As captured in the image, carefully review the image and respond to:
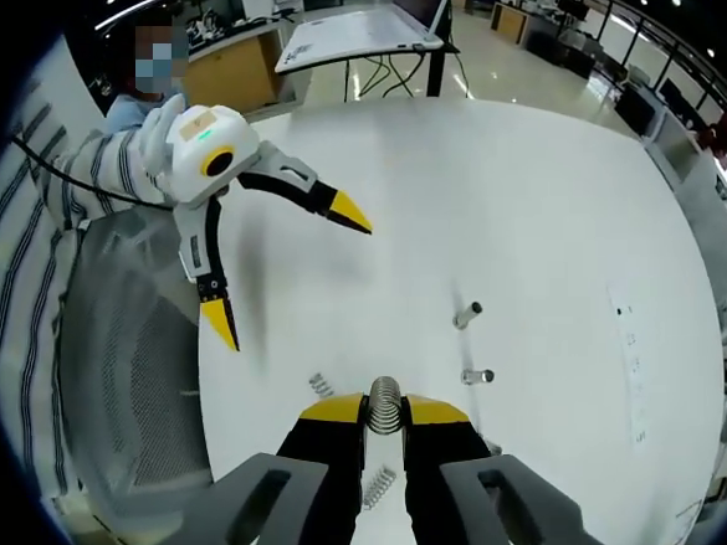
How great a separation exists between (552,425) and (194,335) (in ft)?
1.556

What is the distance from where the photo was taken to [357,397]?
0.351ft

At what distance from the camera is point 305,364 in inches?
10.28

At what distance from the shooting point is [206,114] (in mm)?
128

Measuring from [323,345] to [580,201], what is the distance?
18.13 inches

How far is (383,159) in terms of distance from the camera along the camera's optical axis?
369mm

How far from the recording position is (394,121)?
412 millimetres

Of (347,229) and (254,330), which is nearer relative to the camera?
(254,330)

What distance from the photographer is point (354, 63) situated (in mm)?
1891

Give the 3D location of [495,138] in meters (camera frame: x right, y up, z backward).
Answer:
(0.232, 0.245, -0.386)

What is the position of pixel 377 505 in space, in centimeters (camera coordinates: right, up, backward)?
(0.9, -24.1, -19.3)

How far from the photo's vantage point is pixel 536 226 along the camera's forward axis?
0.308 metres

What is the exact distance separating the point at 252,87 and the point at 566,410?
2284 millimetres

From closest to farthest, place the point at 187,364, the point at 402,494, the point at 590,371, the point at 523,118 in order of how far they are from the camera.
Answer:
the point at 402,494 → the point at 590,371 → the point at 187,364 → the point at 523,118

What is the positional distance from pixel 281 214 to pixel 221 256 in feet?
0.331

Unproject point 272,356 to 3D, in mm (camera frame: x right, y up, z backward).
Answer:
(-100, -91, -266)

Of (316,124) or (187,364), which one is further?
(316,124)

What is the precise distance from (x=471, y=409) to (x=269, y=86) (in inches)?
86.06

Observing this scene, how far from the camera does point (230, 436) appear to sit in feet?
0.757

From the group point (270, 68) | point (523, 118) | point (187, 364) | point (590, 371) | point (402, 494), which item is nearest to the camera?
point (402, 494)

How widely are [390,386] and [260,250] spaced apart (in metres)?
0.261

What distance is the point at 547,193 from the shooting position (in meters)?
0.332

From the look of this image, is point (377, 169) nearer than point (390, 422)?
No
